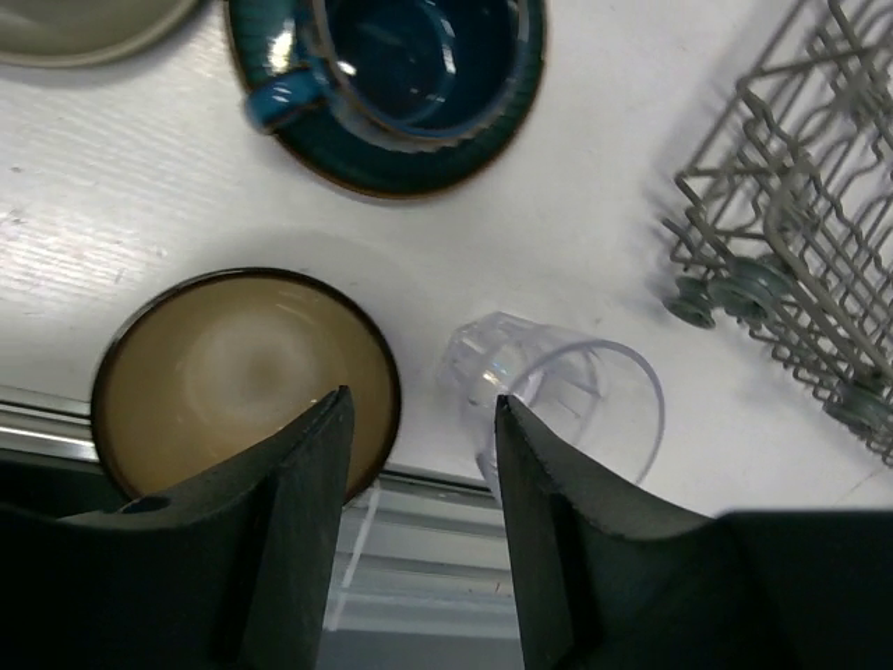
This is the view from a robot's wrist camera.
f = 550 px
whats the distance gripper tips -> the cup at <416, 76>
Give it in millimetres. 163 millimetres
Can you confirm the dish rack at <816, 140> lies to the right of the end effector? yes
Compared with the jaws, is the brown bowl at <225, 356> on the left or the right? left
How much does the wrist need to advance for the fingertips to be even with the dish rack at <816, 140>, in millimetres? 225 millimetres
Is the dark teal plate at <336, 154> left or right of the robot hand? left
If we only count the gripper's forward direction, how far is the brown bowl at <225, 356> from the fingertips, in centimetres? 6.6 centimetres
